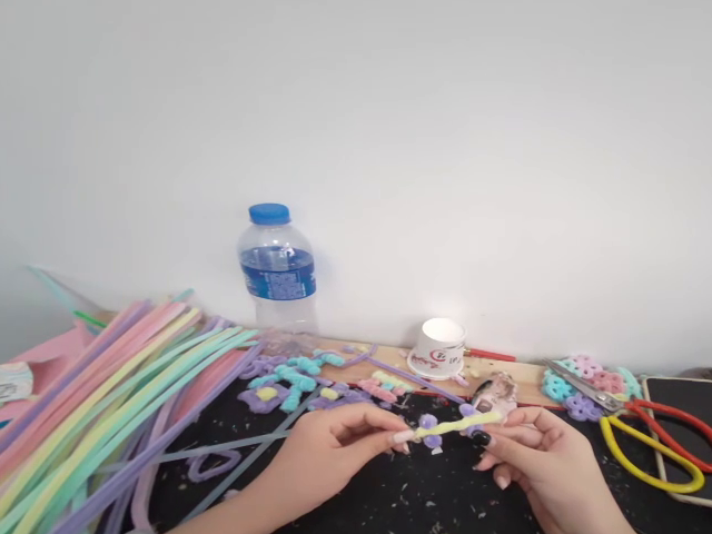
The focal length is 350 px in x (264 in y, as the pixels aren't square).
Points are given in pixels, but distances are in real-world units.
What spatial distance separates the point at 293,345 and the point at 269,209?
0.760 feet

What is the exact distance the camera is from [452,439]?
30.7 cm

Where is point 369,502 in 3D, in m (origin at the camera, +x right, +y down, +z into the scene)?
(0.009, 0.253, 0.259)

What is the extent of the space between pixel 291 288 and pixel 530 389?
30.7 centimetres

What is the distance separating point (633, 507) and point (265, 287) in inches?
16.62

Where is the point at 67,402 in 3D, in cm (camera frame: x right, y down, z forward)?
(-22.4, 14.7, 32.2)

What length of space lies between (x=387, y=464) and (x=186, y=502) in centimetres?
15.5

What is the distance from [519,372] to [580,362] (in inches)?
3.20

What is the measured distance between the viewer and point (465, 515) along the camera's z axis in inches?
9.45

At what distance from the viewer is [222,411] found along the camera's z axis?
356mm

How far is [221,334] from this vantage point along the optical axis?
1.458ft

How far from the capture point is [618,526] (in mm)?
170

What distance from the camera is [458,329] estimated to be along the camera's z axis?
373mm

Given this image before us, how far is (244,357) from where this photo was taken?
42.4cm

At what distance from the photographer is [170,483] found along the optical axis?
0.29 metres

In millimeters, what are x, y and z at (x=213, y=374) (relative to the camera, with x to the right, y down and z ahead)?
(-149, 155, 404)

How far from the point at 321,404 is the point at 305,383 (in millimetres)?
35

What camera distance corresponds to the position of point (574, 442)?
8.78 inches
